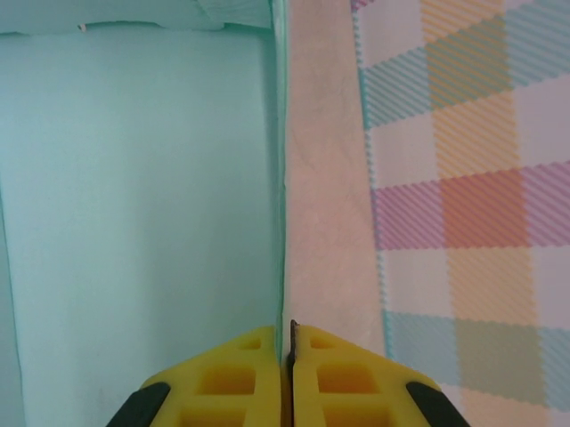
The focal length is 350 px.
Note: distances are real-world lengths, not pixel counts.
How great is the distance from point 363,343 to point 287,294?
16.4 cm

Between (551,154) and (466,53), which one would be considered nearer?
(551,154)

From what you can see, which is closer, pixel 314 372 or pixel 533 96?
pixel 314 372

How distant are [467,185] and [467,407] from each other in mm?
277

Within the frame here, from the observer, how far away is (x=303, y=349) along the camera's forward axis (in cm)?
7.6

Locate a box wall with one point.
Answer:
(278, 178)

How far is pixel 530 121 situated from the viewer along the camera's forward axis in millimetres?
376

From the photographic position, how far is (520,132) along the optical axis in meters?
0.38

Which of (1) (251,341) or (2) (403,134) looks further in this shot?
(2) (403,134)

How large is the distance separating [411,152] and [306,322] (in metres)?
0.27

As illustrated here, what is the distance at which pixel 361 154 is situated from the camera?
46.0 cm

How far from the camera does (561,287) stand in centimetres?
36.5

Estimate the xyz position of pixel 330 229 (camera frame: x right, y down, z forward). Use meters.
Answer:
(0.056, 0.016, 0.396)

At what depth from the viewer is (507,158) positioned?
0.39m

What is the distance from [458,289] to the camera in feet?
1.42

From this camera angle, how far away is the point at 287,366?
73 millimetres

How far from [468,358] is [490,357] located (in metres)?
0.03

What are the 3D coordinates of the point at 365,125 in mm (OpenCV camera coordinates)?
(122, -128, 502)
